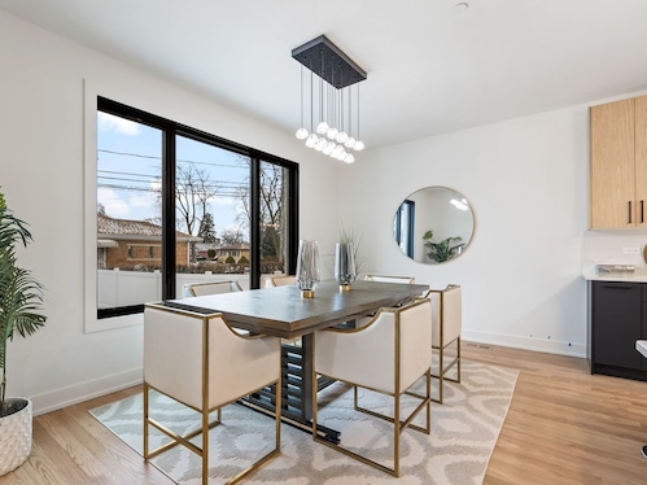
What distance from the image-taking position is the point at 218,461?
171 cm

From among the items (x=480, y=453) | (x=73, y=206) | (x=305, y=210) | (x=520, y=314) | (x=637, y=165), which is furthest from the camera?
(x=305, y=210)

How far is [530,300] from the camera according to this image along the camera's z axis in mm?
4086

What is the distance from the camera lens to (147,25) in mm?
2254

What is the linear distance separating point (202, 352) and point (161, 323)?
33 cm

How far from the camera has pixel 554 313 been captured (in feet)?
13.0

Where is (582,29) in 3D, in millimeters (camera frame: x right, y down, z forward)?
(1727, -1433, 2553)

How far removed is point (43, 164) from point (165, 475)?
6.93ft

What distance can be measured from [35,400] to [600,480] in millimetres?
3259

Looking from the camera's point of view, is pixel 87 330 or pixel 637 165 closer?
pixel 87 330

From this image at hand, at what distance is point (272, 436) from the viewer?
196 cm

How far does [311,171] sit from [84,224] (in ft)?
10.5

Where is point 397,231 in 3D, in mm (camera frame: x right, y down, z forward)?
(1016, -147, 4994)

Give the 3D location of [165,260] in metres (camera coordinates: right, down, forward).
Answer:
(-1.47, 0.16, 3.02)

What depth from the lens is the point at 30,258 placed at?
6.82ft

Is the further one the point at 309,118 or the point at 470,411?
the point at 309,118

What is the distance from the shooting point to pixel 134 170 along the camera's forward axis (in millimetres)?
2822

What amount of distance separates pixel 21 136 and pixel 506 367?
4.34m

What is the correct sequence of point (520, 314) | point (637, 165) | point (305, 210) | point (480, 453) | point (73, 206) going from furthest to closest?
point (305, 210) → point (520, 314) → point (637, 165) → point (73, 206) → point (480, 453)

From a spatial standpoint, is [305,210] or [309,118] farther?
[305,210]

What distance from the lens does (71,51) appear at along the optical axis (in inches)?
93.2

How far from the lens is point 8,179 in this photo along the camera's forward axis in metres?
2.01

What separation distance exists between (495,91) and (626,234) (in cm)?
193
